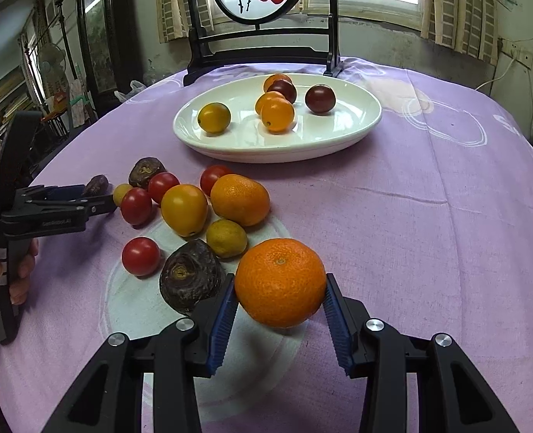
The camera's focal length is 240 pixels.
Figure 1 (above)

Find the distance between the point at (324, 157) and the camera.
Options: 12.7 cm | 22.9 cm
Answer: 22.9 cm
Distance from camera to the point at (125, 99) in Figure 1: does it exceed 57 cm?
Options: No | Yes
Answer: Yes
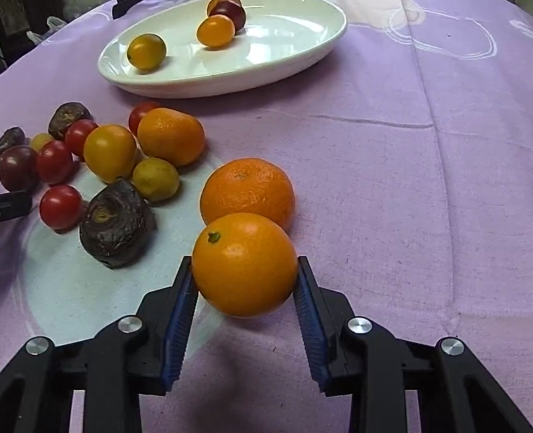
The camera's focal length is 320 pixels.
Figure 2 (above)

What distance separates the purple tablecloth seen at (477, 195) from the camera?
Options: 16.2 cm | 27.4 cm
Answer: 16.2 cm
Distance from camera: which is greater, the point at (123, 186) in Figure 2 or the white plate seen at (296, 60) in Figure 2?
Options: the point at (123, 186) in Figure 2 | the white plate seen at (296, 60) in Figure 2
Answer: the white plate seen at (296, 60) in Figure 2
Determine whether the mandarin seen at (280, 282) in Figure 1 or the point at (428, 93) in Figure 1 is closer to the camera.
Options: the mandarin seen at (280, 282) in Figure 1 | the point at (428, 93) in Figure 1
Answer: the mandarin seen at (280, 282) in Figure 1
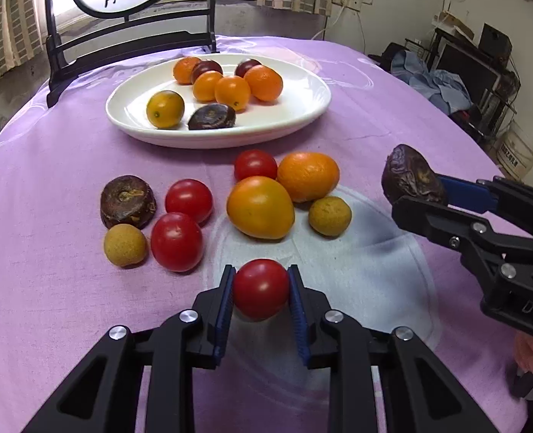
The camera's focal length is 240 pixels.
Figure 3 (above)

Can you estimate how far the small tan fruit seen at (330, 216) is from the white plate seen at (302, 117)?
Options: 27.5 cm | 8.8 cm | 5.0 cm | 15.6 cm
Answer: 8.8 cm
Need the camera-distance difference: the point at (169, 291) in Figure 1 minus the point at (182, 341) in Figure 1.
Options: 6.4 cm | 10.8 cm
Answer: 6.4 cm
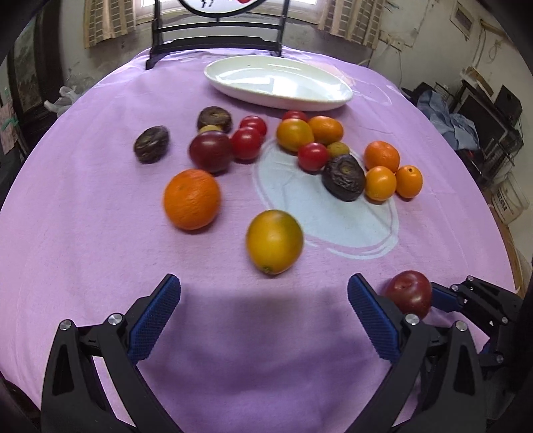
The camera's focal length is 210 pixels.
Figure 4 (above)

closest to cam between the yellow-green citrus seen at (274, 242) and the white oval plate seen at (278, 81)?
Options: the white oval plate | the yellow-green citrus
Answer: the yellow-green citrus
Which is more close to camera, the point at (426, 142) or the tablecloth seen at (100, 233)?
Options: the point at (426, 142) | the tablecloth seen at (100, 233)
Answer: the tablecloth seen at (100, 233)
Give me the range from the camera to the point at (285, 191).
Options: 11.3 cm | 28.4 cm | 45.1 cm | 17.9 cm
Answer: 17.9 cm
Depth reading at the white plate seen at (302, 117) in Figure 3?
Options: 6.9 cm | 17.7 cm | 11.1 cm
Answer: 17.7 cm
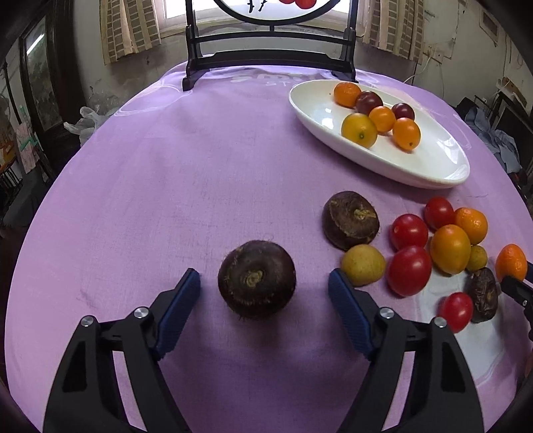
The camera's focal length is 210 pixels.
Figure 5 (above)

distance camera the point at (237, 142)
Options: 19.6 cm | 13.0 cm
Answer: 19.6 cm
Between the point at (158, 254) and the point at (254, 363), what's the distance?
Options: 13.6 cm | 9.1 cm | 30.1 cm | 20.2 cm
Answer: 9.1 cm
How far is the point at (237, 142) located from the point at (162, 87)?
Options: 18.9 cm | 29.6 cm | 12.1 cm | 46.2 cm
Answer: 29.6 cm
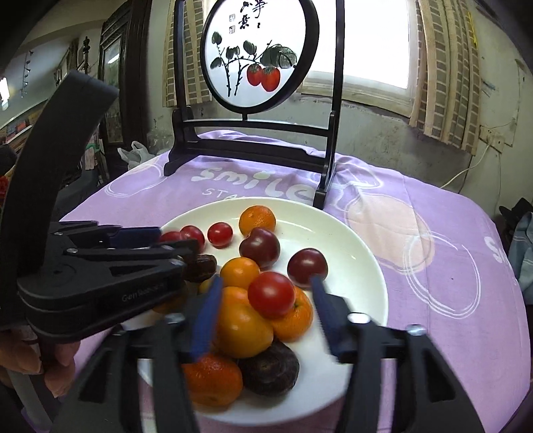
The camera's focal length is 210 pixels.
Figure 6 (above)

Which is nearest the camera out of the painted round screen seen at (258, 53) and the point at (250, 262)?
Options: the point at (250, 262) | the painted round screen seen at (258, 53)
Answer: the point at (250, 262)
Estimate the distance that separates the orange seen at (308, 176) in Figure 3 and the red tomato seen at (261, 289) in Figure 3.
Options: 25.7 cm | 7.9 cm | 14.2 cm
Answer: 7.9 cm
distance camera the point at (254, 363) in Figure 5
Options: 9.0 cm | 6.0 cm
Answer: 9.0 cm
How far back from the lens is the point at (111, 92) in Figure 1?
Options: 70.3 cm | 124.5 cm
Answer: 124.5 cm
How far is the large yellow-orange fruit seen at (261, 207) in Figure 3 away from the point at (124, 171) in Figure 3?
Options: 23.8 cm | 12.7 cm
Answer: 12.7 cm
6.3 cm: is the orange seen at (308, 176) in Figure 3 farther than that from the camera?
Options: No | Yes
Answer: Yes
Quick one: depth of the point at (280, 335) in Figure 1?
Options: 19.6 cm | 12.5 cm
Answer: 12.5 cm
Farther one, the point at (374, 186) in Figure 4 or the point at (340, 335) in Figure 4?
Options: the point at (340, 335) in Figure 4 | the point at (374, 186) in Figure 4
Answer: the point at (374, 186) in Figure 4
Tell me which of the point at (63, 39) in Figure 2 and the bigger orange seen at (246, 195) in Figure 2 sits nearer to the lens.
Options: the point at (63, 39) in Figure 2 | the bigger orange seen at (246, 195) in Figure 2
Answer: the bigger orange seen at (246, 195) in Figure 2
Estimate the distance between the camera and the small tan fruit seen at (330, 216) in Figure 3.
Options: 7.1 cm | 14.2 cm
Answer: 14.2 cm
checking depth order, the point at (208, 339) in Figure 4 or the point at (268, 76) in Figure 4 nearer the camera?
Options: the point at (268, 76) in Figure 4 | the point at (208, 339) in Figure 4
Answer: the point at (208, 339) in Figure 4
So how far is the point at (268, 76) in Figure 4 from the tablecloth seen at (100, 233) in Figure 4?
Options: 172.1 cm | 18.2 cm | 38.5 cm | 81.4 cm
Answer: 38.5 cm
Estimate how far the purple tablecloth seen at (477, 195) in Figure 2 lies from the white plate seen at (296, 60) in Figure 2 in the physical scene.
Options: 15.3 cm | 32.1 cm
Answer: 15.3 cm
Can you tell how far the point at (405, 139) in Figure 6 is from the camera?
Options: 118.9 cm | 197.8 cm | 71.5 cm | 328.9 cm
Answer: 71.5 cm
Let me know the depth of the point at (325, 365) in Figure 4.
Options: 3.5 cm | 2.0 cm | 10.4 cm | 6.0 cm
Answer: 10.4 cm
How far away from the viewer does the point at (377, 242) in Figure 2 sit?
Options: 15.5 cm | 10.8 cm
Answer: 15.5 cm
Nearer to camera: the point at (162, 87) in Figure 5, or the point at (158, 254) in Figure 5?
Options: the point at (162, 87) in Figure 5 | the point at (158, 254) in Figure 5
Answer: the point at (158, 254) in Figure 5
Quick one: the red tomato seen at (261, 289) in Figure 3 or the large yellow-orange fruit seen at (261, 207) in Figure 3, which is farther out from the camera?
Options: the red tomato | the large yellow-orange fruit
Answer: the large yellow-orange fruit
